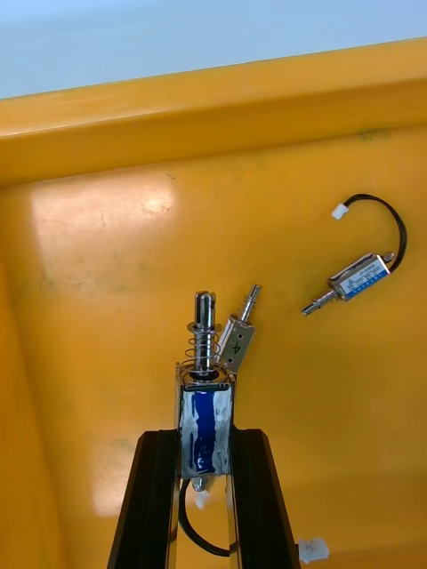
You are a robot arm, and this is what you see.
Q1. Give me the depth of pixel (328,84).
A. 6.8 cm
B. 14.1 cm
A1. B

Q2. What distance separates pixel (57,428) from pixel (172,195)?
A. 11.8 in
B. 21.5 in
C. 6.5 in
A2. C

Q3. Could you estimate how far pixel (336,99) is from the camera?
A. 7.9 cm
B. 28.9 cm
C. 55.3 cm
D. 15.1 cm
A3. D

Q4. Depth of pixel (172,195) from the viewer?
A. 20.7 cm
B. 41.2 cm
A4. A

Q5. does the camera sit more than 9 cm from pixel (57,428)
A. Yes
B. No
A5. A

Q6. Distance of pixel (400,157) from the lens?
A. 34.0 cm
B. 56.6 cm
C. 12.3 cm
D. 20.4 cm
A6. D

